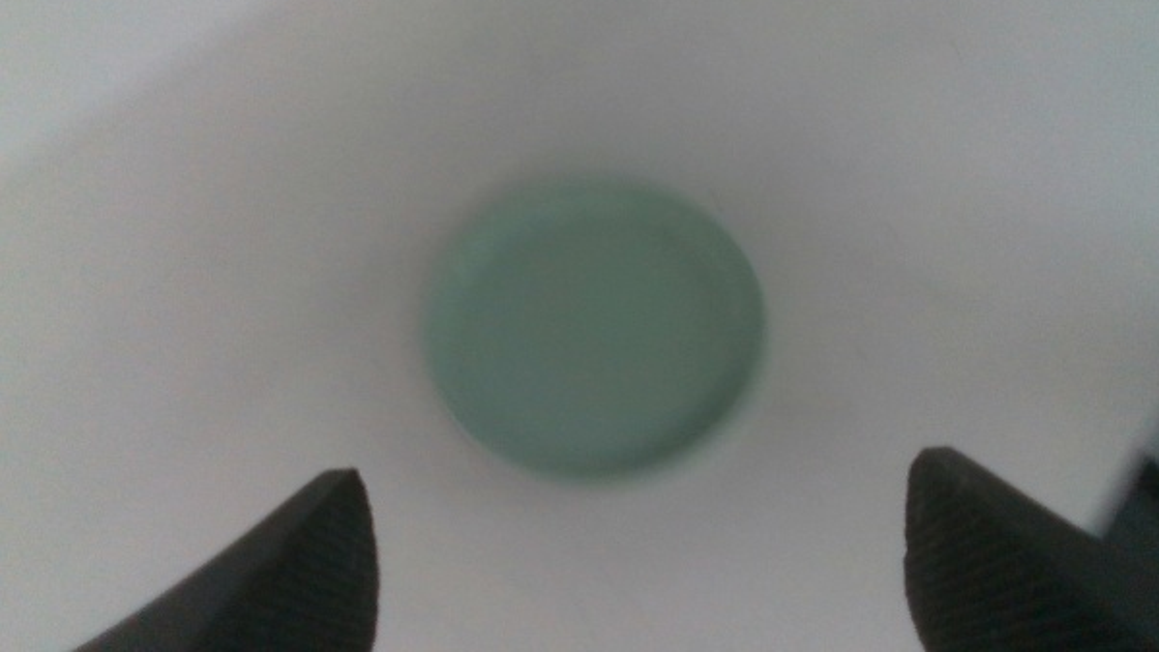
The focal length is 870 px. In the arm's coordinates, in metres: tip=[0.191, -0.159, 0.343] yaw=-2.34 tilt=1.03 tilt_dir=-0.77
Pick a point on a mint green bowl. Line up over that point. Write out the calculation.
Mint green bowl: pixel (593, 331)
Where the gripper would land: below the image
Gap right in the image ~ -0.022 m
Gap up in the image ~ 0.237 m
Image right, in the arm's axes = (cos(yaw), sin(yaw)) = (cos(-2.34), sin(-2.34)) = (-0.696, -0.718)
Image up, in the arm's axes = (-sin(yaw), cos(yaw)) = (0.718, -0.696)
Move = gap right * image right + gap up * image up = -0.022 * (-0.696, -0.718) + 0.237 * (0.718, -0.696) = (0.185, -0.149) m
New position = tip + move = (0.191, -0.159) + (0.185, -0.149) = (0.376, -0.308) m
Length of the move = sqrt(0.185**2 + (-0.149)**2) = 0.238 m
Lined up to begin with (within 0.02 m)? 0.238 >= 0.02, so no
